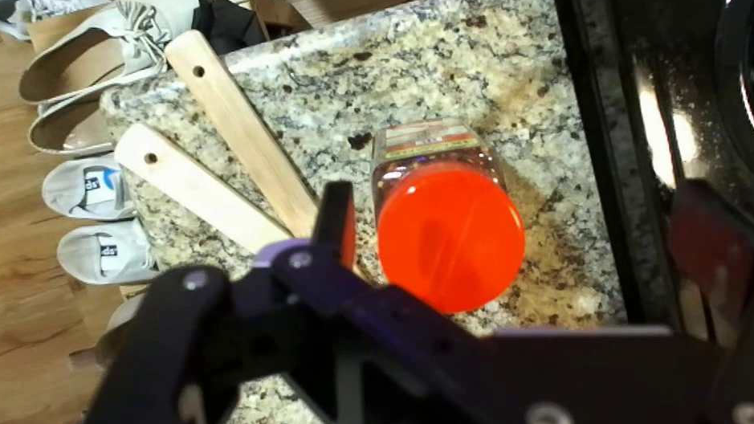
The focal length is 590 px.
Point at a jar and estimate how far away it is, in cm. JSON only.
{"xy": [451, 229], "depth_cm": 21.7}
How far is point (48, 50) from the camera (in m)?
0.684
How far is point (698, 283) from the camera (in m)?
0.147
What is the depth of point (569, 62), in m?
0.365
